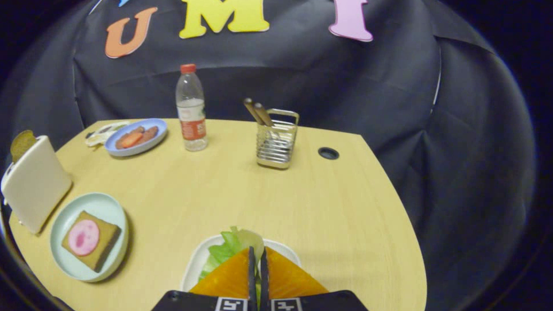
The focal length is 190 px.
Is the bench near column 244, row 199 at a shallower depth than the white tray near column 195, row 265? No
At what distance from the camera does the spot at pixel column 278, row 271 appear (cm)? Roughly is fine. Roughly 9 cm
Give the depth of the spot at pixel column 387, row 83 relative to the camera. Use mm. Roughly 582 mm
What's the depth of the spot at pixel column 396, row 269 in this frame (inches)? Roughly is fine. Roughly 7 in
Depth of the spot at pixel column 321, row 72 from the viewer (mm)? Roughly 603 mm
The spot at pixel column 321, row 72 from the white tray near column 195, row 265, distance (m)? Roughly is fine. Roughly 0.72 m
